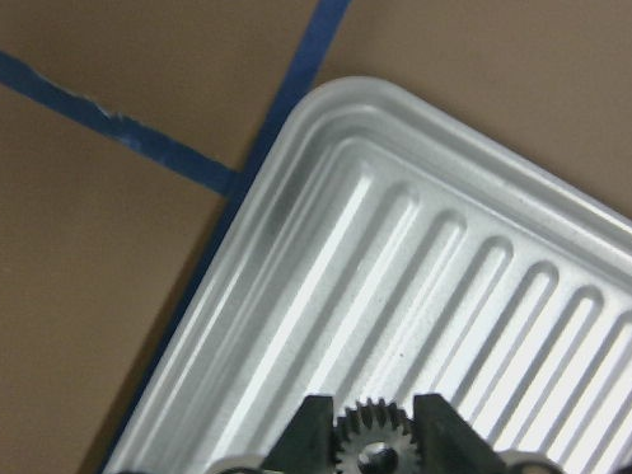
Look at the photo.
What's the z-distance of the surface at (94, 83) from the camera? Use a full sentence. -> In this image, the depth of the surface at (94, 83) is roughly 20.6 cm.
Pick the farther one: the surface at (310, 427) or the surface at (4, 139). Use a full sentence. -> Of the surface at (310, 427) and the surface at (4, 139), the one sitting further away is the surface at (4, 139).
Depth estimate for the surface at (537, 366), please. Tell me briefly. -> The surface at (537, 366) sits 22.6 cm from the camera.
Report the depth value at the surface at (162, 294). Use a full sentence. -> The estimated depth of the surface at (162, 294) from the camera is 21.9 cm.
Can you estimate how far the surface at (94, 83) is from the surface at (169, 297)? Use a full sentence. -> From the surface at (169, 297) to the surface at (94, 83) it is 8.1 cm.
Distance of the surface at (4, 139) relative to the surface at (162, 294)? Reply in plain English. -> Straight-line distance, the surface at (162, 294) to the surface at (4, 139): 7.8 cm.
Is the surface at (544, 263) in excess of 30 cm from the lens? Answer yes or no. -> no
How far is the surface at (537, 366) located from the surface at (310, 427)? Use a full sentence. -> From the surface at (537, 366) to the surface at (310, 427) it is 12.5 cm.
